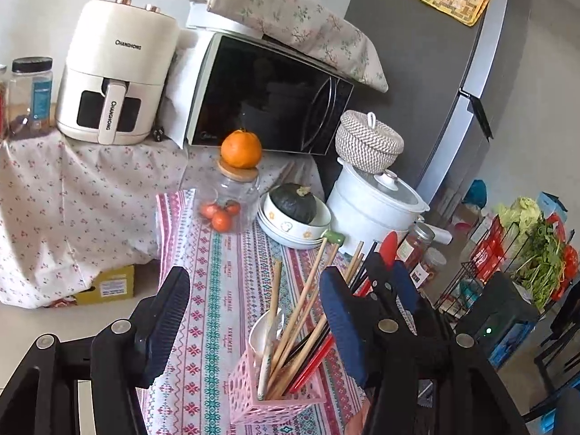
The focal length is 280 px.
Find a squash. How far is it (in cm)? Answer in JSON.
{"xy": [295, 199], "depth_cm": 56.6}
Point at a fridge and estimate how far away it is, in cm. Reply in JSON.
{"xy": [442, 104], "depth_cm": 67.8}
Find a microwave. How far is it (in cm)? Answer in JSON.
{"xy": [228, 81], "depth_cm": 53.0}
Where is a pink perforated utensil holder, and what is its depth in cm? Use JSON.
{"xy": [245, 408], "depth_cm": 21.7}
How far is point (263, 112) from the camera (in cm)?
63.7
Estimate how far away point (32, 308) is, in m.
0.475
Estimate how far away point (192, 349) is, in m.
0.322
